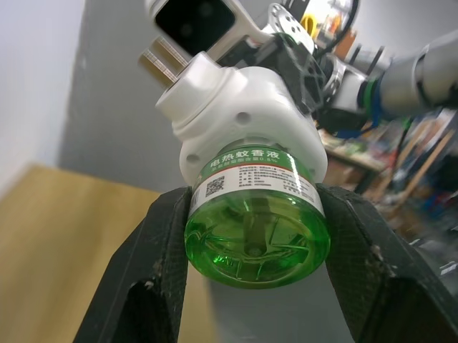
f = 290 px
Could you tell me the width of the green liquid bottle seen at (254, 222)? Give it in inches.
1.4 in.
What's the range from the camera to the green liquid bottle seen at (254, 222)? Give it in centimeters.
7.7 cm.
